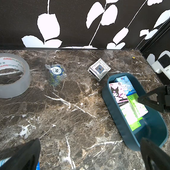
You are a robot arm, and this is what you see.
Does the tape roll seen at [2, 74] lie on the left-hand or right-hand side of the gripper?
left
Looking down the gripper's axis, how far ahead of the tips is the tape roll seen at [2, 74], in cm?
19.5
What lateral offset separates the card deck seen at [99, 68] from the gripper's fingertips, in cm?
3.1 to the right
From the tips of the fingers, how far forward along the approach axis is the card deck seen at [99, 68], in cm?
33.8
